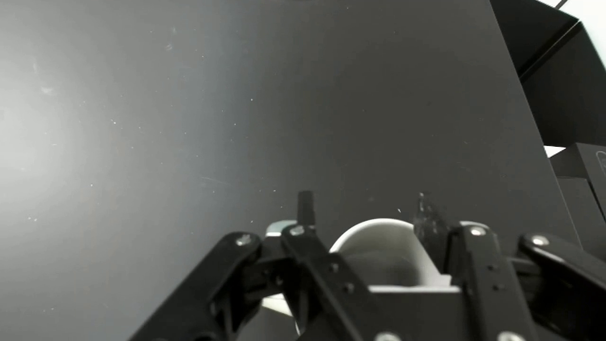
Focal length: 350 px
[request] Camera-to-surface at <60, 86> range? Tell me briefly.
[reply] Approximately 344 mm.
[request] I'm wondering how far the surface at <255, 63> is from the surface at <60, 86>. Tell me briefly.
[reply] I'd say 200 mm.
[request] From the surface at <281, 80>, how far is the surface at <508, 295>? Tell me briefly.
[reply] roughly 359 mm
[request] Distance from camera to the surface at <508, 295>: does it exceed 200 mm?
[reply] No
[request] distance camera the surface at <352, 138>
Tell me briefly.
[reply] That's 394 mm.
[request] For the surface at <255, 63> and the surface at <192, 229>, which is farther from the camera? Tell me briefly.
[reply] It would be the surface at <255, 63>.
[request] How far is the surface at <281, 80> from me, looking through this camera? Tell me briefly.
[reply] It's roughly 407 mm from the lens.
[request] Depth reading at the surface at <456, 168>? Tell me briefly.
[reply] Its depth is about 407 mm.
